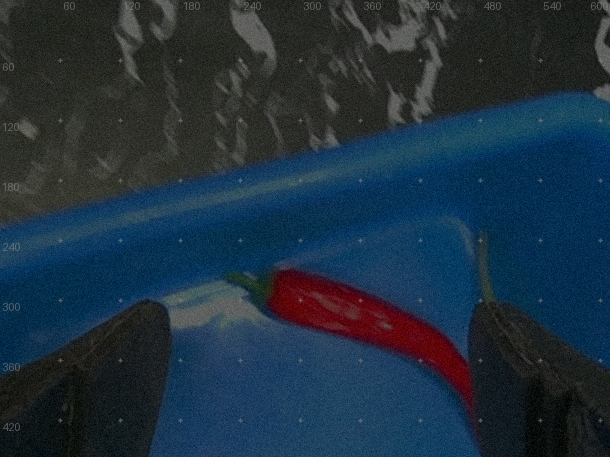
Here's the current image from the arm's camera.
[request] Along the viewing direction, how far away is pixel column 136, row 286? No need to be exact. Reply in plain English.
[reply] Estimated at 35 cm.
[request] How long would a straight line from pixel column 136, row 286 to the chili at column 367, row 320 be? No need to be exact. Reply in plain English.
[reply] Straight line: 11 cm.
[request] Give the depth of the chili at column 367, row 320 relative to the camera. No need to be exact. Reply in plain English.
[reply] It's about 36 cm away.
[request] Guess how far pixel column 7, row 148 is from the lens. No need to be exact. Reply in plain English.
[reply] I'd estimate 35 cm.
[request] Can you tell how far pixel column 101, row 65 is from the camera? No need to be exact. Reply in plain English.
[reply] Around 37 cm.
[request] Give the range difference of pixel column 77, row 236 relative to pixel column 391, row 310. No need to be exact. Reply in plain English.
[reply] -13 cm, approximately.
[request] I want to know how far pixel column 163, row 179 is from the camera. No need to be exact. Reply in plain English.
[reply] Somewhere near 37 cm.
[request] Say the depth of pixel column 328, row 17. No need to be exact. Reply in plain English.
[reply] Somewhere near 40 cm.
